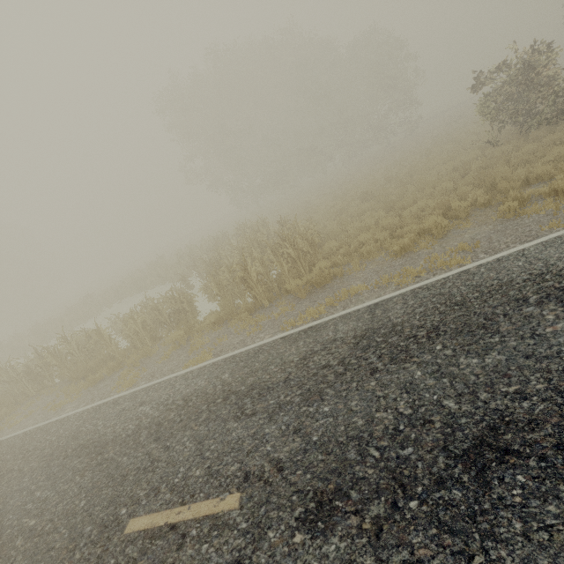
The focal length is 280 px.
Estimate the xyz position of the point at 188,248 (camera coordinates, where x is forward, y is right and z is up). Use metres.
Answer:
(23.62, -7.86, 2.84)

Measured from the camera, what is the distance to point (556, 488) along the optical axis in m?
2.35

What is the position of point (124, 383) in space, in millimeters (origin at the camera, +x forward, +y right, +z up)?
(8312, -4637, -3000)

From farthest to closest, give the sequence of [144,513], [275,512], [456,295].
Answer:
[456,295], [144,513], [275,512]

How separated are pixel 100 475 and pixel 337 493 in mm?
4512

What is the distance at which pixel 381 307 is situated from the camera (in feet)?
19.4

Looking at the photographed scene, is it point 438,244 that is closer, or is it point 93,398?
point 438,244

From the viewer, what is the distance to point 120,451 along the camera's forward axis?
17.8ft

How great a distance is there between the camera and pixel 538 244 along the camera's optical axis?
5.47m

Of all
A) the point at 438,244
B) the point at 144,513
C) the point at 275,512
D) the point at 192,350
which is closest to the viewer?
the point at 275,512

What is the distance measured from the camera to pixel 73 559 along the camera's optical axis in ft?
12.4

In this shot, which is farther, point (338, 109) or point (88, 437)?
point (338, 109)

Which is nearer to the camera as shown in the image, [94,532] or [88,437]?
[94,532]

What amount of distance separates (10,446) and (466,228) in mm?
14180

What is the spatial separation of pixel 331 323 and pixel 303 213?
1462 centimetres

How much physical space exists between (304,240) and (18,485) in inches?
377

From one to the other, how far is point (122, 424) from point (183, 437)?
2308 millimetres

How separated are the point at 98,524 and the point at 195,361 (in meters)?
3.91

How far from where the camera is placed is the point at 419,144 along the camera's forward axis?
25578mm

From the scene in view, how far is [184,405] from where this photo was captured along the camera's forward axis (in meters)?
5.86

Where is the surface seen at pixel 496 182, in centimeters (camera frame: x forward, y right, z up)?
(918, 699, 323)

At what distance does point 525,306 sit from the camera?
13.7 ft

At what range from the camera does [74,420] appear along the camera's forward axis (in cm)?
764
